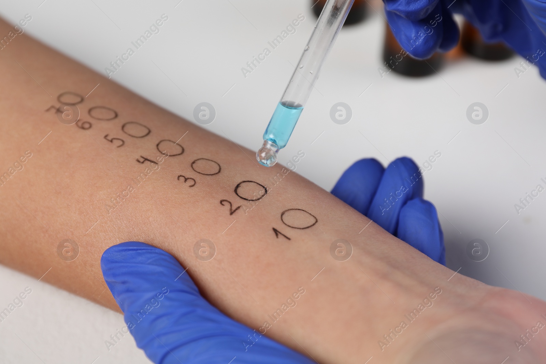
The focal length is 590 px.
depth diff the amber glass bottle at <407, 60> - the black ink marking at <297, 210> (millimetres):
100
direct distance the amber glass bottle at <407, 60>–the black ink marking at <297, 210> (millimetres):
148
deeper object, pixel <467, 1> vs the blue liquid in pipette:
pixel <467, 1>
pixel <271, 262> z distance from camera (millimetres):
237
pixel <4, 94> depth (from camera) (millimetres):
283
pixel <540, 165> depth (millimetres):
313
dist the blue liquid in pipette at <282, 124> to pixel <4, 94> (millimetres):
139
